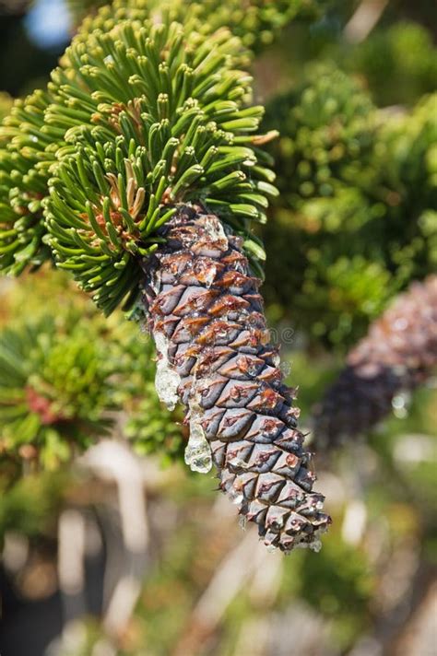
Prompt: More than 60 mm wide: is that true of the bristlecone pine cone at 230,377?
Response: No.

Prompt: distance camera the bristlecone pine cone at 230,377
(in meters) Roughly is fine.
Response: The camera is 0.23 m from the bristlecone pine cone at 230,377.

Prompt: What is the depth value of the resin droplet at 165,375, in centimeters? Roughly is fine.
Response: 24 cm.

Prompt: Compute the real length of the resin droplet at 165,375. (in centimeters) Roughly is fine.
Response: I'd put the resin droplet at 165,375 at 2 cm.

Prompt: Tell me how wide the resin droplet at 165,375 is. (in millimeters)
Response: I'd estimate 5 mm.

